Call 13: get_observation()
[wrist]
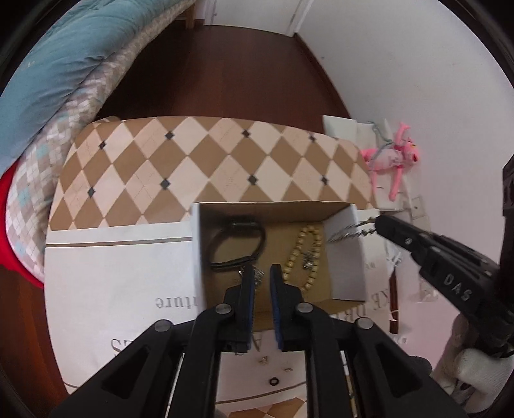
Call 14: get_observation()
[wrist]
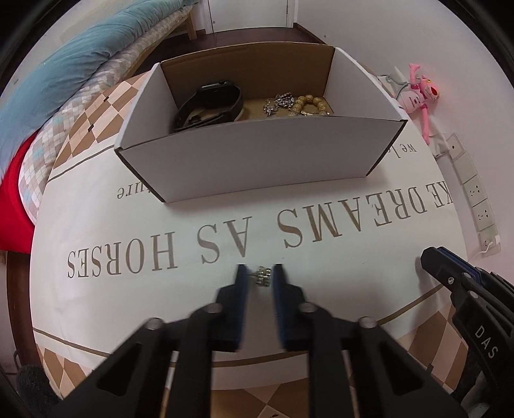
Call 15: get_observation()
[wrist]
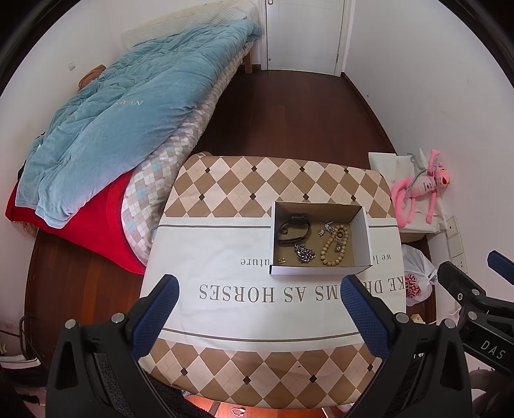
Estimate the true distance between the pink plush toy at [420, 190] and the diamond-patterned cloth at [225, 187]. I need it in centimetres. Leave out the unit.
84.4
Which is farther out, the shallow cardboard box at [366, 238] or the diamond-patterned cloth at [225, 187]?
diamond-patterned cloth
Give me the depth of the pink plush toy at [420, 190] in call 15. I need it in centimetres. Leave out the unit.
66.1
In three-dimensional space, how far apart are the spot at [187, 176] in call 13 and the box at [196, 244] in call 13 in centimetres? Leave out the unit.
12.7
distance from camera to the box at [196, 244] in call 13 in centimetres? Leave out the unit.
16.1
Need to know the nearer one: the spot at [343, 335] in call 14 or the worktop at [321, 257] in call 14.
spot at [343, 335] in call 14
